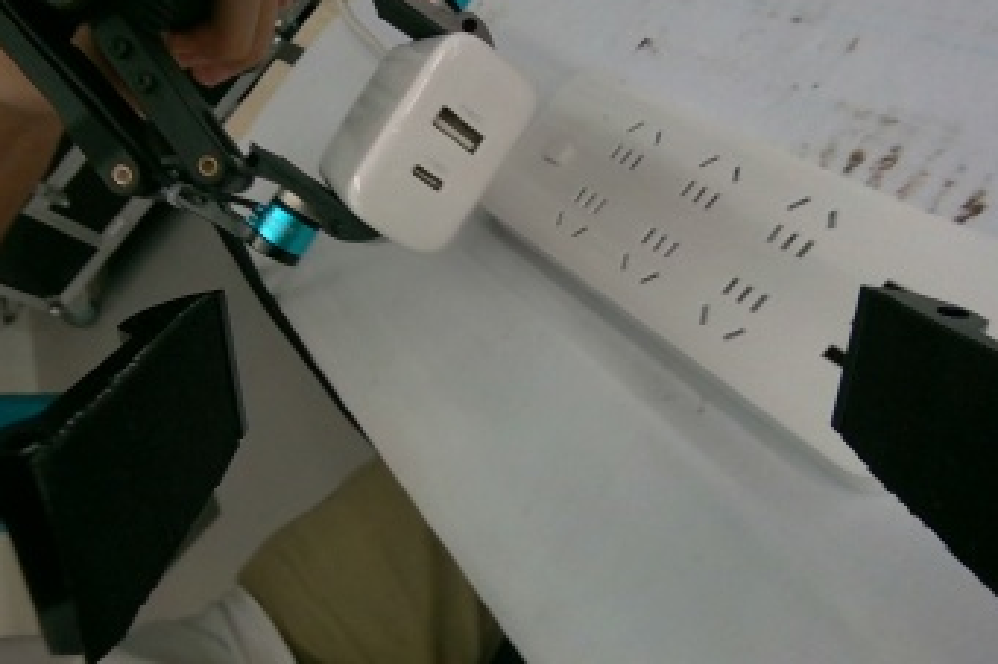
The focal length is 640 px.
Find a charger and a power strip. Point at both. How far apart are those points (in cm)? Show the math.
Charger: pixel (431, 144), depth ≈ 13.7 cm
Power strip: pixel (733, 255), depth ≈ 23.9 cm
Offset across the image ≈ 10.8 cm
Depth offset = 23.9 - 13.7 = 10.2 cm
Straight-line distance = sqrt(offset across the image^2 + depth offset^2) = sqrt(10.8^2 + 10.2^2) = 14.9 cm
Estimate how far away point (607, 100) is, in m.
0.302
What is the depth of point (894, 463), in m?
0.087
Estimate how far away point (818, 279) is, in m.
0.219
